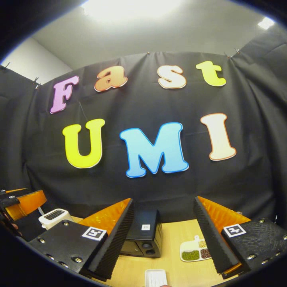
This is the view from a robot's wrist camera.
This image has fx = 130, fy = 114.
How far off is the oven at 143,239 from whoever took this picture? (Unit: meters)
Around 0.298m.

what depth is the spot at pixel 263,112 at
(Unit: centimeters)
Close to 52.9cm.

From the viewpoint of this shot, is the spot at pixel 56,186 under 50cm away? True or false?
False

